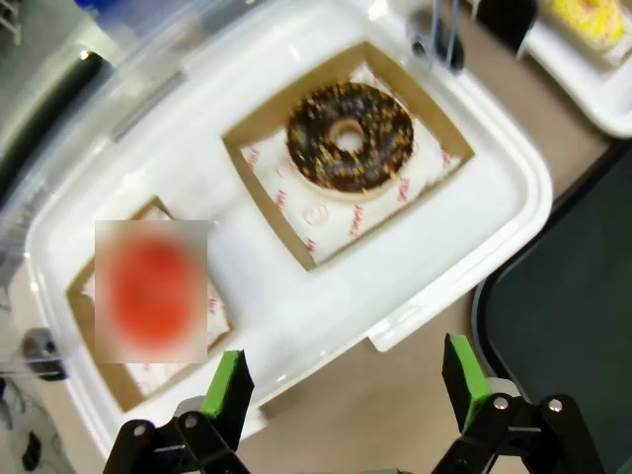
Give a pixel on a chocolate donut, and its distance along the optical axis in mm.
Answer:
(350, 136), 255 mm

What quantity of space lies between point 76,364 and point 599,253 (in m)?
0.488

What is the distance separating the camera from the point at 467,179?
0.252 m

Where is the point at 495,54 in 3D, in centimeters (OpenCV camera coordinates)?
(16.4, -17.2, 26.8)

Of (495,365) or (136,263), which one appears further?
(136,263)

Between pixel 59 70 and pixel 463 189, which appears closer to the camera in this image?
pixel 59 70

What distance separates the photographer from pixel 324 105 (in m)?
0.250

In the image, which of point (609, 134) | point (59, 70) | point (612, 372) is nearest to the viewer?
point (59, 70)

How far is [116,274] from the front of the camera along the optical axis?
0.889 feet

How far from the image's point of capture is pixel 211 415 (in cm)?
9.9

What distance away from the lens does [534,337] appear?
0.230m

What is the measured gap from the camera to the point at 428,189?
245mm

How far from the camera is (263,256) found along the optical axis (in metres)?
0.277

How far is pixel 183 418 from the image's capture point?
0.093 m

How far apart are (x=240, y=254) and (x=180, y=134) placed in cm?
13.5

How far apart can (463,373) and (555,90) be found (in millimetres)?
286

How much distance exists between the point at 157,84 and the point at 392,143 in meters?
0.239

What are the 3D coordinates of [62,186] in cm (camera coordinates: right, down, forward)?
(-27.7, -6.1, 32.0)
